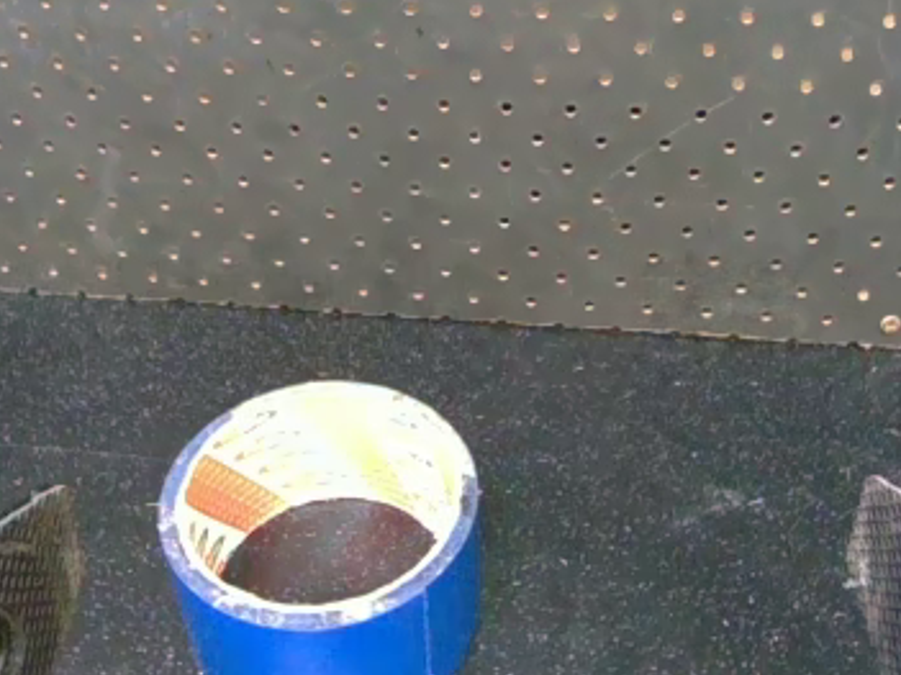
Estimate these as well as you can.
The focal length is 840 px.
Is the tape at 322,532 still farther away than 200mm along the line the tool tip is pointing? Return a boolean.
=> False
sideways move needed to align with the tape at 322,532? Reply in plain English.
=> The left/right displacement of the tape at 322,532 relative to the tool tip is 51mm left.
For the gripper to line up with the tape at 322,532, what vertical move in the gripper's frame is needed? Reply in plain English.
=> Measured in the wrist cam image, the tape at 322,532's vertical distance from the end effector's aim line is 150mm down.
